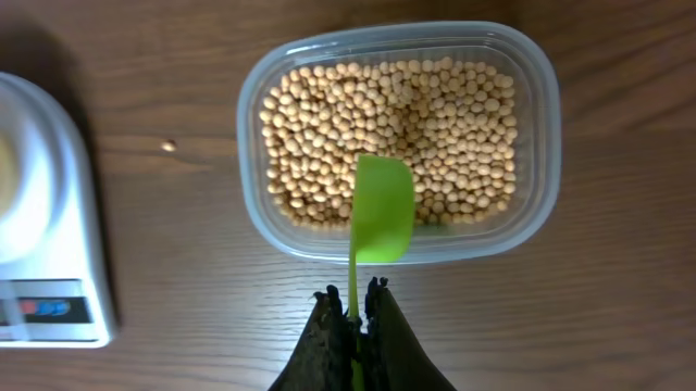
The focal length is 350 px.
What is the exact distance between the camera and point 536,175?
6.92 inches

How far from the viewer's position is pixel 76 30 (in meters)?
0.270

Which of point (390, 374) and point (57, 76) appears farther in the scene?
point (57, 76)

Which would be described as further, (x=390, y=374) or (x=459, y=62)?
(x=459, y=62)

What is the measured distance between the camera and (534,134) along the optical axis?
0.177 m

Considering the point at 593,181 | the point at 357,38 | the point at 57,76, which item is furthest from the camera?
the point at 57,76

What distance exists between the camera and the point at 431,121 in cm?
20.3

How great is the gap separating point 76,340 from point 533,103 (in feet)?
1.203

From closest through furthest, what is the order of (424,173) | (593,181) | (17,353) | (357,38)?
(357,38), (424,173), (593,181), (17,353)

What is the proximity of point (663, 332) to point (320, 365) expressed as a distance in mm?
294

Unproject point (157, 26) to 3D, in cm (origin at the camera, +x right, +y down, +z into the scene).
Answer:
(-14.0, -12.5, 26.2)

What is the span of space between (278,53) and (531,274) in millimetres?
220

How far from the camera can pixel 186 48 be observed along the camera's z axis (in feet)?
0.856

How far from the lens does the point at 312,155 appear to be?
20.2cm

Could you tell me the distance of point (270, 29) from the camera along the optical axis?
0.252 metres

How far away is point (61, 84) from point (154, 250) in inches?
5.92

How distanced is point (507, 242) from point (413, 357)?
132 millimetres

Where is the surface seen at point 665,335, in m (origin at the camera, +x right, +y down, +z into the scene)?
(0.220, 0.097, 0.241)

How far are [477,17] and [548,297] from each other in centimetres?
19.9

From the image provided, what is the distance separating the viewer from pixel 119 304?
291 mm

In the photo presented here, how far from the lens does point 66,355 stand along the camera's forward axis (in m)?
0.303

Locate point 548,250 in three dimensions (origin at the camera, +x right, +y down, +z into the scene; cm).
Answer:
(14.2, 4.0, 24.5)

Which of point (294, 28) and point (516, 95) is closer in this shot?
point (516, 95)
